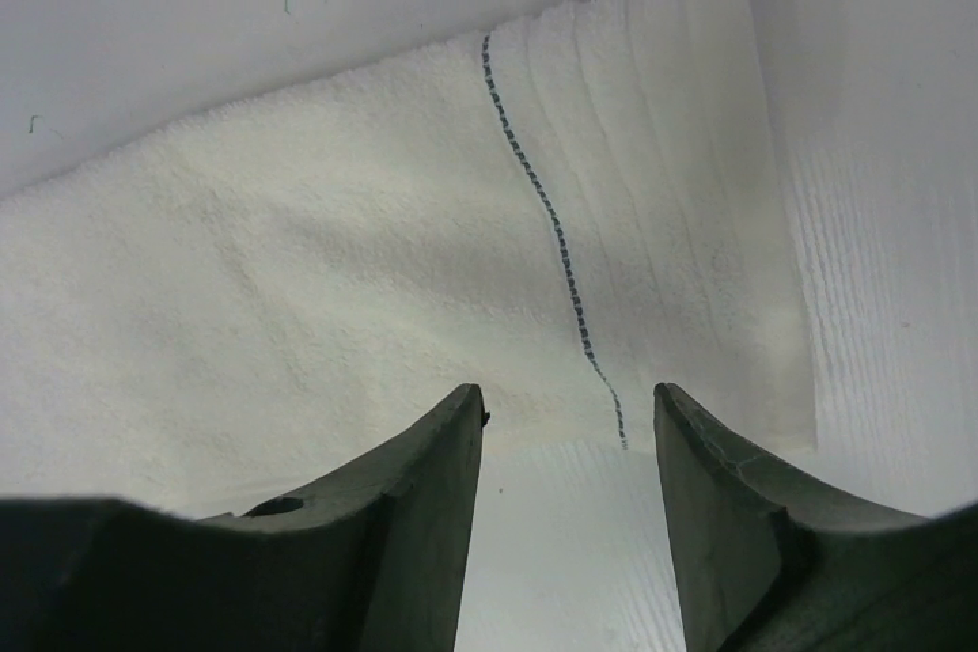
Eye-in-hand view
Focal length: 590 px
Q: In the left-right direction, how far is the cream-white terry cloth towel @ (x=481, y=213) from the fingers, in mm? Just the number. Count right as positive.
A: -30
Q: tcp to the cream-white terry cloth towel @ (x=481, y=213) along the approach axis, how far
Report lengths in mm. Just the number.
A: 78
